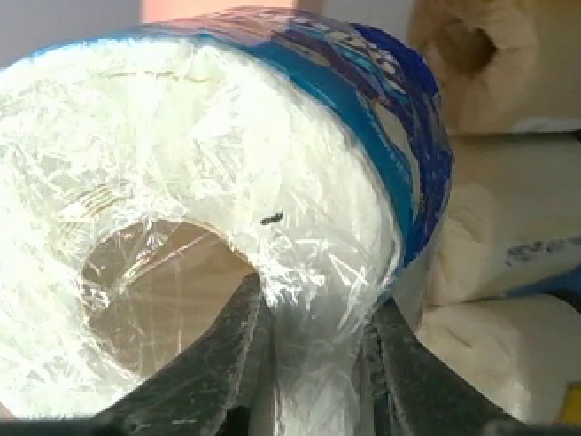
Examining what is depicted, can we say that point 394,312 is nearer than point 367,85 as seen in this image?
Yes

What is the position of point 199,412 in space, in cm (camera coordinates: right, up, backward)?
(-1.0, -2.1, -7.7)

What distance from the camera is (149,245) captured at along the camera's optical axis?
5.68 inches

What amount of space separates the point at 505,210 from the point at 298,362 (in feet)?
0.903

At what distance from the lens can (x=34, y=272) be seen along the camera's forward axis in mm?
147

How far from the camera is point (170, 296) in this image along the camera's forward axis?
0.151 metres

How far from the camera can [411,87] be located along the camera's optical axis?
0.170 m

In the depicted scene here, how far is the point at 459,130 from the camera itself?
1.270ft

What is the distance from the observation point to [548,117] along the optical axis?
371 millimetres

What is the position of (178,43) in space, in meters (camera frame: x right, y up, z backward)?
(-0.020, 0.031, -0.122)

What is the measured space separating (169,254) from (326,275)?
0.126 ft

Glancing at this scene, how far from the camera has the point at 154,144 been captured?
5.05 inches

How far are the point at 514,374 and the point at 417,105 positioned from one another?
0.251 meters

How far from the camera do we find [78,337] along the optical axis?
151 mm

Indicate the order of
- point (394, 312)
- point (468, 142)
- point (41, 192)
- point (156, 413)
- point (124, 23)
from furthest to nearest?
point (124, 23) → point (468, 142) → point (41, 192) → point (394, 312) → point (156, 413)

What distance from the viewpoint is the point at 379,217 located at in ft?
0.389

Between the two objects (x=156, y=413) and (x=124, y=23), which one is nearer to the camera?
(x=156, y=413)

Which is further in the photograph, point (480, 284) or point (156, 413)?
point (480, 284)

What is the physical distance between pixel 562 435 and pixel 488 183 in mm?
357

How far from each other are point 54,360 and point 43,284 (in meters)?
0.019

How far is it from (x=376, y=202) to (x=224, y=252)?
0.043m

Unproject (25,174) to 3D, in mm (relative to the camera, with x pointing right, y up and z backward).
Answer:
(-52, 9, -138)

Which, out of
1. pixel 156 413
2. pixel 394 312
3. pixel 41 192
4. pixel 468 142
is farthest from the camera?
pixel 468 142
